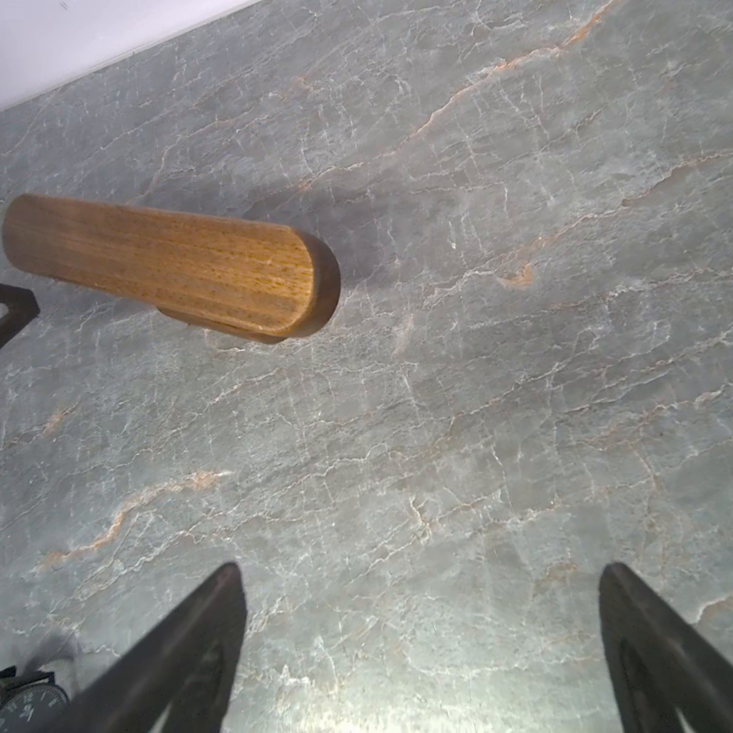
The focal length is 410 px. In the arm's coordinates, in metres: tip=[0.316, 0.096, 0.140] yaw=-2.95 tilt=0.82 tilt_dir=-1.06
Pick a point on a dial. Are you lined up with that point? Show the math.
Dial: at (38, 700)
Spot straight below the gripper: (498, 539)
Gap right in the image ≈ -0.282 m
Gap up in the image ≈ -0.095 m
Image right, in the arm's axes = (cos(yaw), sin(yaw)) = (cos(-2.95), sin(-2.95)) = (-0.982, -0.190)
Image up, in the arm's axes = (-sin(yaw), cos(yaw)) = (0.190, -0.982)
Move = gap right × image right + gap up × image up = -0.282 × (-0.982, -0.190) + (-0.095) × (0.190, -0.982) = (0.259, 0.147) m
Goal = tip + move = (0.316, 0.096) + (0.259, 0.147) = (0.575, 0.243) m
Distance to move = √(0.259² + 0.147²) = 0.298 m
Lined up (within 0.02 m)? 0.298 ≥ 0.02, so no
